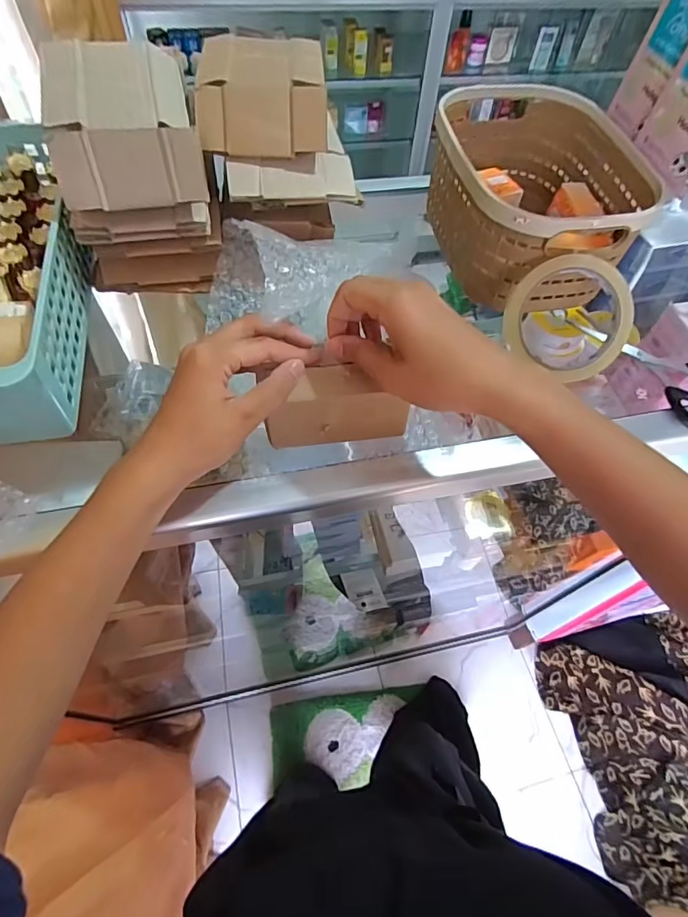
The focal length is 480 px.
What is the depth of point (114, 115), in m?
0.33
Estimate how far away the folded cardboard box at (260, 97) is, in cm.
38.7
